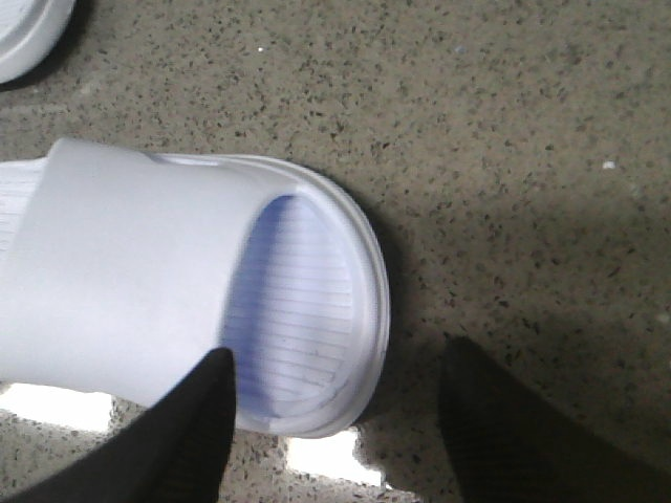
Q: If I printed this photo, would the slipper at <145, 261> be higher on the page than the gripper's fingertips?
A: Yes
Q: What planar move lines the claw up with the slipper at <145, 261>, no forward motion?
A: Left 62 millimeters, up 6 millimeters
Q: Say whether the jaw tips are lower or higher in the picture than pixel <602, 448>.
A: Higher
